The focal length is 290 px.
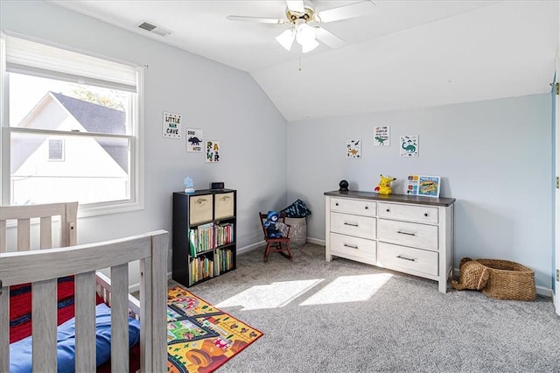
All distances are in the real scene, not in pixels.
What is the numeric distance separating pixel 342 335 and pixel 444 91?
2.69m

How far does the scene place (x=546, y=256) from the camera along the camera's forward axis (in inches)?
107

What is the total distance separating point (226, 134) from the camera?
3607 mm

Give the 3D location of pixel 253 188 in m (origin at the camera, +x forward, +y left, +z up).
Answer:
(4.05, 0.38, -0.03)

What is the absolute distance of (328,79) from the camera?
3523 mm

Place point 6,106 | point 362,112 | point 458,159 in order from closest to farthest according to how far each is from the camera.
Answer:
point 6,106 → point 458,159 → point 362,112

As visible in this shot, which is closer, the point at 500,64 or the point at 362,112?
the point at 500,64

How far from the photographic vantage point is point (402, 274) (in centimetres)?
318

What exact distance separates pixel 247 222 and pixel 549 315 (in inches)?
124

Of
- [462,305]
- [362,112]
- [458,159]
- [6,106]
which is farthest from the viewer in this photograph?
[362,112]

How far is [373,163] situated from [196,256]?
8.10 feet

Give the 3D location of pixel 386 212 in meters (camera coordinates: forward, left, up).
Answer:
(3.14, -1.17, -0.28)

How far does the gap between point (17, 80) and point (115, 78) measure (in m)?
0.69

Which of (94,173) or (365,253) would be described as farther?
(365,253)

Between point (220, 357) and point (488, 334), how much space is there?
6.29ft

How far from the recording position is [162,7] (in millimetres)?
2291

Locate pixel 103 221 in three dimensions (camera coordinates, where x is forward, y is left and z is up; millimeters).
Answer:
(2561, 1577, -317)

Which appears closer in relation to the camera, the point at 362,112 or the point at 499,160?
the point at 499,160

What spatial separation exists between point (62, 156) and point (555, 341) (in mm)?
4014

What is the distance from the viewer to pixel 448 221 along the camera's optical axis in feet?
9.36

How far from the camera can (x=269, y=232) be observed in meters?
3.72

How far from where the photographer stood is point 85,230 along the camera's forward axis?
2451 millimetres

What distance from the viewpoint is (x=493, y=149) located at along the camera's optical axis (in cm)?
296
